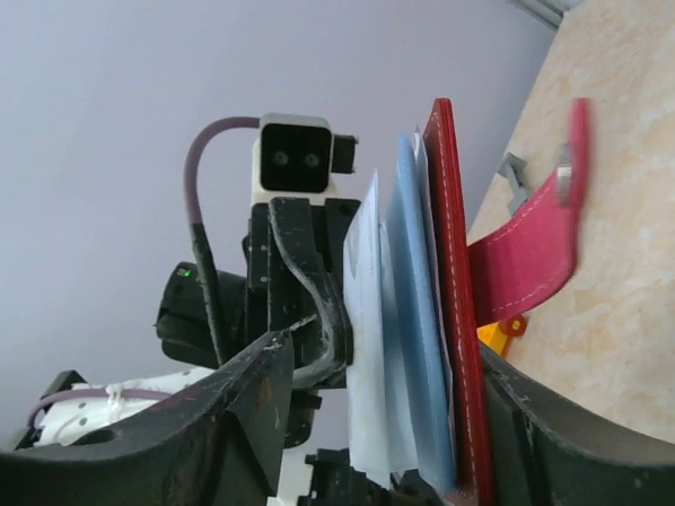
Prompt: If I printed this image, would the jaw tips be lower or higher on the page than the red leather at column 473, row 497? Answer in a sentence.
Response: In the image, the jaw tips appear higher than the red leather at column 473, row 497.

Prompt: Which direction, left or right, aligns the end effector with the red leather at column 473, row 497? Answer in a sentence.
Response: Measured against the claw, the red leather at column 473, row 497 lies right.

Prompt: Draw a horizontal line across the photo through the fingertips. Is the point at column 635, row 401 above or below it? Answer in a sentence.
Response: The point at column 635, row 401 appears below the fingertips in the photo.

